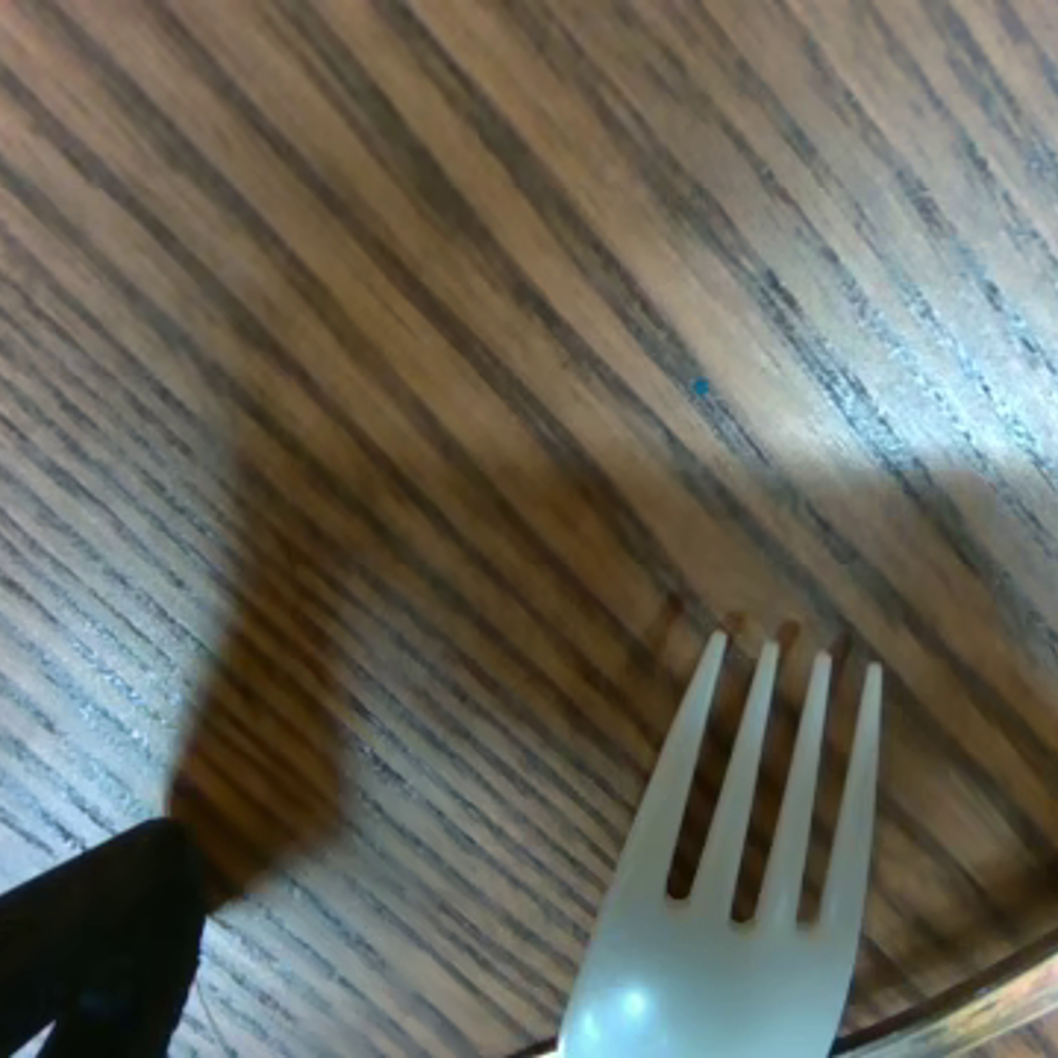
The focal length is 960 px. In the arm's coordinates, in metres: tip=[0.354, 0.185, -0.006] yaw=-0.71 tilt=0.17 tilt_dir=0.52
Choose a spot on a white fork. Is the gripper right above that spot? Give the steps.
White fork: at (703, 985)
Where the gripper would land: (661, 861)
Error right in the picture ≈ 0.005 m
Error up in the picture ≈ -0.013 m
Picture right, in the arm's axes = (cos(yaw), sin(yaw)) = (cos(-0.71), sin(-0.71)) = (0.758, -0.652)
Picture up, in the arm's axes = (-sin(yaw), cos(yaw)) = (0.652, 0.758)
Move = error right × picture right + error up × picture up = 0.005 × (0.758, -0.652) + (-0.013) × (0.652, 0.758) = (-0.005, -0.013) m
Goal = tip + move = (0.354, 0.185) + (-0.005, -0.013) = (0.349, 0.172) m
Length of the move = √((-0.005)² + (-0.013)²) = 0.014 m
Lined up (within 0.02 m)? 0.014 < 0.02, so yes
